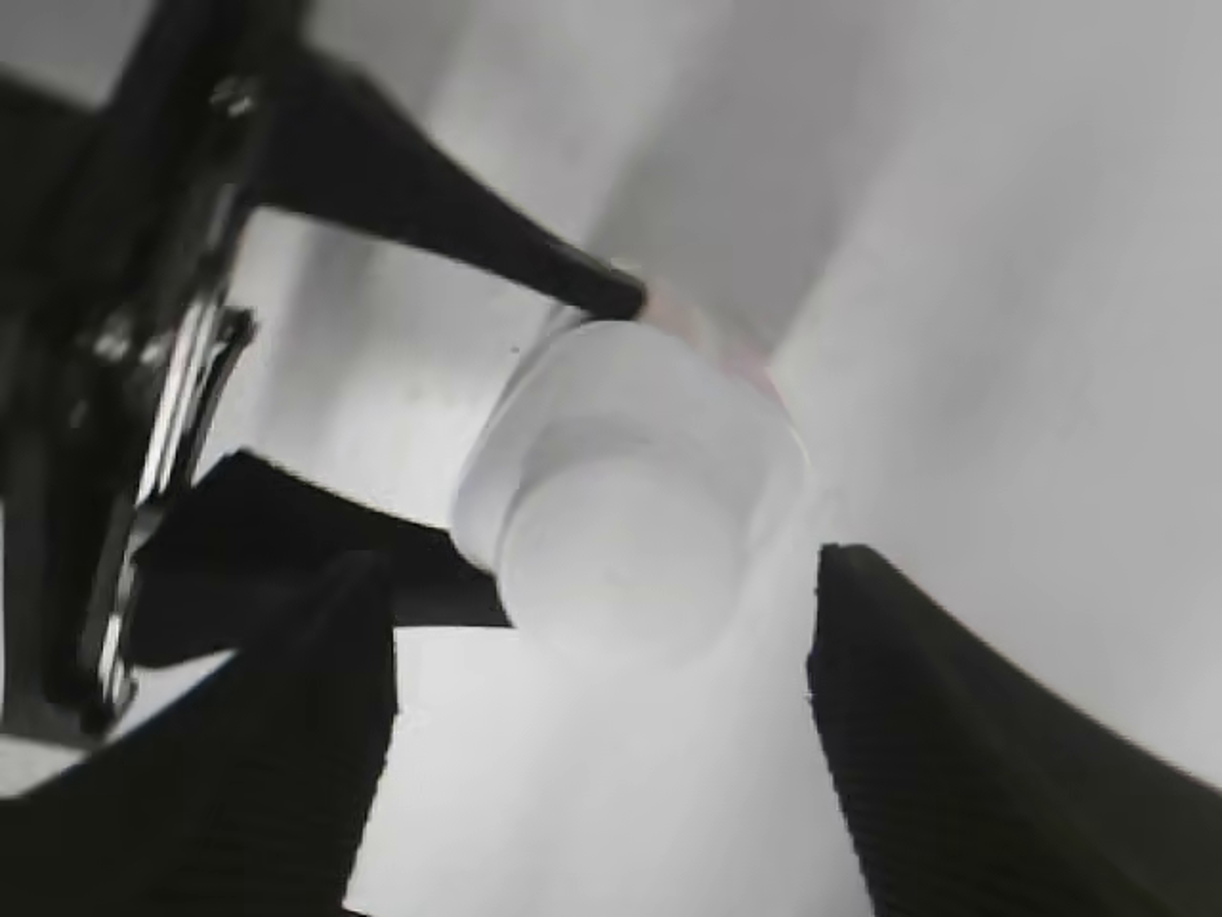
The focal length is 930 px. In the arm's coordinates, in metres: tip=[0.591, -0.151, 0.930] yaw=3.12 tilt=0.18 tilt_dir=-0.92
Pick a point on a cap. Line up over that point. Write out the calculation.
Cap: pixel (623, 533)
Going straight down, the gripper lands at: (620, 547)
Error right in the image ~ 0.000 m
Error up in the image ~ 0.003 m
Image right, in the arm's axes = (cos(yaw), sin(yaw)) = (cos(3.12), sin(3.12)) = (-1.000, 0.022)
Image up, in the arm's axes = (-sin(yaw), cos(yaw)) = (-0.022, -1.000)
Move = error right * image right + error up * image up = 0.000 * (-1.000, 0.022) + 0.003 * (-0.022, -1.000) = (0.000, -0.003) m
New position = tip + move = (0.591, -0.151) + (0.000, -0.003) = (0.591, -0.154) m
Length of the move = sqrt(0.000**2 + (-0.003)**2) = 0.003 m
Lined up before moving (within 0.02 m)? 0.003 < 0.02, so yes
